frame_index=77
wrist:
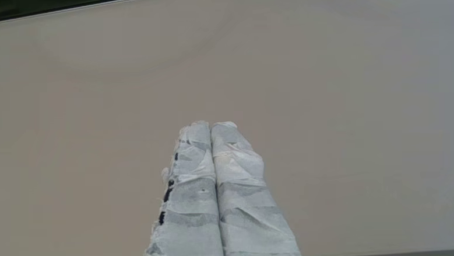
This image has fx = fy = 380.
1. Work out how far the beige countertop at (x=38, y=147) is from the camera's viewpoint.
Around 288 millimeters.
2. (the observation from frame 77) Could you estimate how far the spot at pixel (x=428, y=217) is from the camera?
Around 235 millimeters.
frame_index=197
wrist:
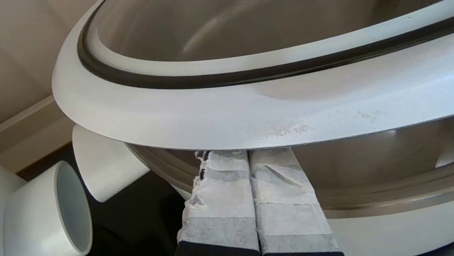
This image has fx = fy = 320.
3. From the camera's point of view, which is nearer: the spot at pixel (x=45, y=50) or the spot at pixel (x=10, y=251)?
The spot at pixel (x=10, y=251).
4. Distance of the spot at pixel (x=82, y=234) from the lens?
Around 210 millimeters.
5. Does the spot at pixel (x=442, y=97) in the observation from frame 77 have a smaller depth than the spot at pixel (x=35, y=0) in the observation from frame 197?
Yes.
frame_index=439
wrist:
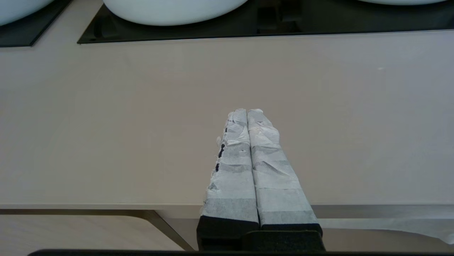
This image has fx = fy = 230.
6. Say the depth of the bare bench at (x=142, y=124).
Around 295 millimeters.
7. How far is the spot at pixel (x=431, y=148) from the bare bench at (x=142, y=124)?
Around 338 millimeters.
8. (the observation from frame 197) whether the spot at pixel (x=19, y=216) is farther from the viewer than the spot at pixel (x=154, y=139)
Yes.
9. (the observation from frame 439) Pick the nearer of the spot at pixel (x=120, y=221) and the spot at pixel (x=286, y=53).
The spot at pixel (x=120, y=221).
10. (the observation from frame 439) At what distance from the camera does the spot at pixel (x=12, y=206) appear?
Around 245 millimeters.
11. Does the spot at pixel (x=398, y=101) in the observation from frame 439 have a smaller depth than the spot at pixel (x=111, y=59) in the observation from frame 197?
No.
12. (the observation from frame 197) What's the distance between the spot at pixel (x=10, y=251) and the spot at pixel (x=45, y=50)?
Around 279 millimeters.
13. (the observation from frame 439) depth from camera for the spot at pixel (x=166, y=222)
Around 258 millimeters.
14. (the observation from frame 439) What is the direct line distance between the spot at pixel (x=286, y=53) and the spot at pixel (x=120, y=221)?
Around 320 millimeters.
